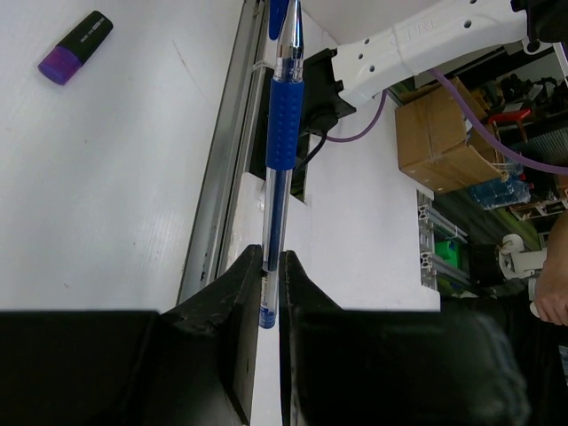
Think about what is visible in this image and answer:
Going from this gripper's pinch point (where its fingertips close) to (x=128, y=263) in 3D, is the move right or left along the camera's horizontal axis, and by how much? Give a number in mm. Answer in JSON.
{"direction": "left", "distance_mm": 156}

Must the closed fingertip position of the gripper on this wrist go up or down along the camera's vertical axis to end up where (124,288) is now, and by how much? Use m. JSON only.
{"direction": "down", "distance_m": 0.057}

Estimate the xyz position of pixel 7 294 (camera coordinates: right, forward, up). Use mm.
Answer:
(-230, 287, -65)

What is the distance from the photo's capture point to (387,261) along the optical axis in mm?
703

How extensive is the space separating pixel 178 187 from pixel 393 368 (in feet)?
1.36

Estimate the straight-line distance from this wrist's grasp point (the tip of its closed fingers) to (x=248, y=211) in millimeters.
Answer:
332

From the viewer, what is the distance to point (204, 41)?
1.641 feet

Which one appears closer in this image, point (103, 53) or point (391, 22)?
point (103, 53)

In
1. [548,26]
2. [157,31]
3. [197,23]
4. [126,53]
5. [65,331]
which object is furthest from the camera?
[197,23]

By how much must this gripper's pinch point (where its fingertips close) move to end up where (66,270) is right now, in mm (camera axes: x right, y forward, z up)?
(-196, 170, -33)

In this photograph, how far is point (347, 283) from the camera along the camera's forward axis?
60.1cm

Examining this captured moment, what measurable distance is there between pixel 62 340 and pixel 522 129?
447.4 cm

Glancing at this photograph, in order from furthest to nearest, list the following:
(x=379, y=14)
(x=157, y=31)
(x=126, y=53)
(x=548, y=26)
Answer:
(x=379, y=14), (x=157, y=31), (x=126, y=53), (x=548, y=26)

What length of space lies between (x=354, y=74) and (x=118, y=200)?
302 mm

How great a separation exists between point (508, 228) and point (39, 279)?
5.00 m

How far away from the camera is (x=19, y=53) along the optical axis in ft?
1.09

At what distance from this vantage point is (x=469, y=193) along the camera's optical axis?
3.71m

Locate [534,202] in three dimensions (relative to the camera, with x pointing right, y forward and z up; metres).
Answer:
(2.977, 4.098, 0.159)

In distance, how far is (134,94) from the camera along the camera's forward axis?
406mm

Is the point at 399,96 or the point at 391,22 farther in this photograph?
the point at 399,96

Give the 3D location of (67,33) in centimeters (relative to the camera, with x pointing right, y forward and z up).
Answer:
(-23.2, 36.8, 19.5)

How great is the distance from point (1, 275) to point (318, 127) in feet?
1.22

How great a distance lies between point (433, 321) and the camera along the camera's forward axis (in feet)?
0.11

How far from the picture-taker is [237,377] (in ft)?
0.21

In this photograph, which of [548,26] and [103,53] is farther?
[103,53]

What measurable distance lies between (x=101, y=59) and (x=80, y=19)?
0.05m

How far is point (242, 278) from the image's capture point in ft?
0.34
